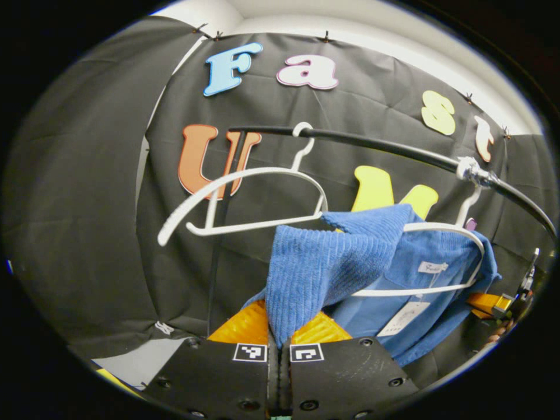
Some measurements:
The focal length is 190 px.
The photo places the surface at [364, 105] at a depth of 51cm.
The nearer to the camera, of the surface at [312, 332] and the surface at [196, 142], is the surface at [312, 332].
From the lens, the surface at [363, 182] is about 55cm away.
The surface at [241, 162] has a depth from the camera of 61cm.
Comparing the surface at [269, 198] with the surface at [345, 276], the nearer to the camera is the surface at [345, 276].
